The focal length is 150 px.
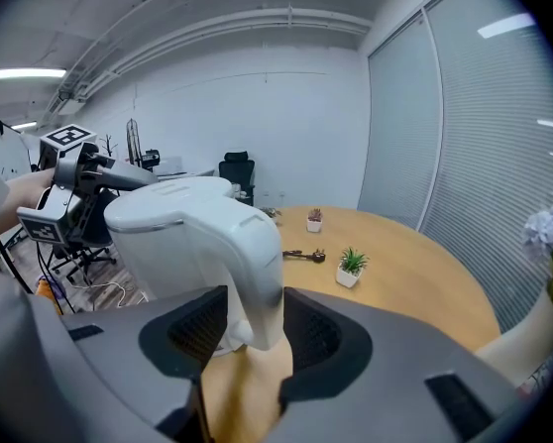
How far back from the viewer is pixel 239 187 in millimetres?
1837

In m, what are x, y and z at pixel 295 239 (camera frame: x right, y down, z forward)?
(0.067, 0.062, 0.518)

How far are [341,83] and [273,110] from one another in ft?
3.375

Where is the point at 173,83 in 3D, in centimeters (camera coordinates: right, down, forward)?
(-160.1, -223.1, 151.9)

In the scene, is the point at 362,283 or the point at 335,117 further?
the point at 335,117

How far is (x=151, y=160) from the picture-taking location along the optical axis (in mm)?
1049

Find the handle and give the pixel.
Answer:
(255,245)

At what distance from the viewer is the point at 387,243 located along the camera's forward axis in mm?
503

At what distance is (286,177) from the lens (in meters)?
2.150

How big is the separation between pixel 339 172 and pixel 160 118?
302.5cm

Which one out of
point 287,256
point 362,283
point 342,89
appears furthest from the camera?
point 342,89

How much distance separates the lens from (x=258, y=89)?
1.640 metres

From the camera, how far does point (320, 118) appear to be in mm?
1745

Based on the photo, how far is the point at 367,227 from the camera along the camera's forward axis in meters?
0.616

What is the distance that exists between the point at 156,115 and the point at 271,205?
101.12 inches

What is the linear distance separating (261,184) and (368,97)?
199.3 centimetres

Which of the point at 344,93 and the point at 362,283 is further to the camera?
the point at 344,93

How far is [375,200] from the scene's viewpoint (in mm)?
1637
